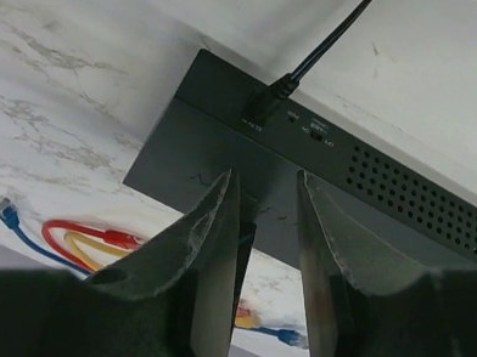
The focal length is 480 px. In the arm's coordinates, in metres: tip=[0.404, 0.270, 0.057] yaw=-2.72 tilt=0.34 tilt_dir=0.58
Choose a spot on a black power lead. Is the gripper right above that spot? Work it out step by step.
Black power lead: at (268, 101)
Where the gripper would land: (307, 79)
Gap right in the image ≈ -0.010 m
Gap up in the image ≈ 0.001 m
Image right, in the arm's axes = (cos(yaw), sin(yaw)) = (cos(-2.72), sin(-2.72)) = (-0.912, -0.409)
Image up, in the arm's axes = (-sin(yaw), cos(yaw)) = (0.409, -0.912)
Move = gap right × image right + gap up × image up = -0.010 × (-0.912, -0.409) + 0.001 × (0.409, -0.912) = (0.010, 0.003) m
Goal = tip + move = (0.404, 0.270) + (0.010, 0.003) = (0.414, 0.273) m
Length of the move = √(0.010² + 0.003²) = 0.010 m
Lined up (within 0.02 m)? 0.010 < 0.02, so yes
